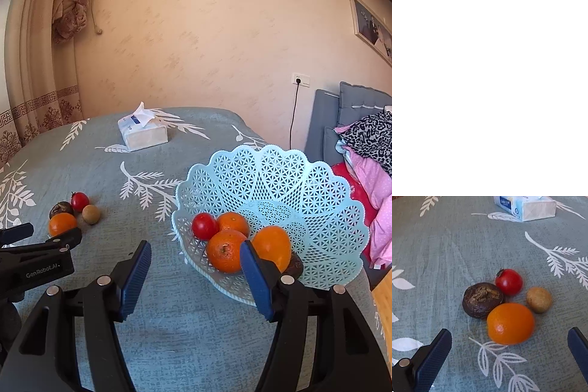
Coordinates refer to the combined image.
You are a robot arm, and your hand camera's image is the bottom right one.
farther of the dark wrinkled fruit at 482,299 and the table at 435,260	table
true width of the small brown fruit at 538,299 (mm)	27
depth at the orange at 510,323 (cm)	12.2
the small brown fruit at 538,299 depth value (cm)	15.1
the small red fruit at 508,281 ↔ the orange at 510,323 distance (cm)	5.2
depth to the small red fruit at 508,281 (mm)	161
